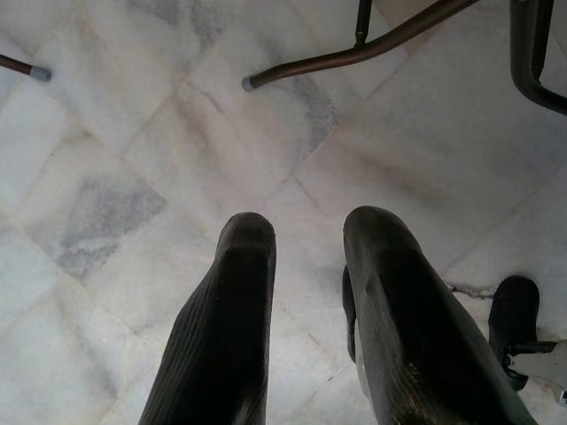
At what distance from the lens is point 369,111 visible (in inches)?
25.17

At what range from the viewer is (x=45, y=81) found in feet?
2.290

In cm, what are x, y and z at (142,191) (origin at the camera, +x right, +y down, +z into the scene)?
(-27.1, -3.8, 67.8)

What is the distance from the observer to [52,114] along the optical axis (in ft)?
2.284

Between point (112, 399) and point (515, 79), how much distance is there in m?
0.832

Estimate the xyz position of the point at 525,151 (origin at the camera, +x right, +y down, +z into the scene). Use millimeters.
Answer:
(409, -103, 613)

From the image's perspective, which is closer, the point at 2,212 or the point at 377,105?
the point at 377,105

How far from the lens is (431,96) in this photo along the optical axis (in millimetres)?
628

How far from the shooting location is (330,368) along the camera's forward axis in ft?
2.110

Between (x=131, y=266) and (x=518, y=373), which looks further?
(x=131, y=266)

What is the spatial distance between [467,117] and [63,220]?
770 mm

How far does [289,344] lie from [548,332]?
0.443 metres

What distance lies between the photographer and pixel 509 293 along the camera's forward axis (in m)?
0.609

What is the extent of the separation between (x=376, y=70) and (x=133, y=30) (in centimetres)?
46.2

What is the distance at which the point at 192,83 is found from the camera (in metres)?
0.670

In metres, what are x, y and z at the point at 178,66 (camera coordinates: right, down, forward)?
(-0.202, -0.272, 0.673)

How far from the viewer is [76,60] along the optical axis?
692mm

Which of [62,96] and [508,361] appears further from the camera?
[62,96]

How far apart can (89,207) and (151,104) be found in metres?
0.232

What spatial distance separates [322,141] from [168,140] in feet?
0.941

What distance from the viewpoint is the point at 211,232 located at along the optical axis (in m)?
0.665
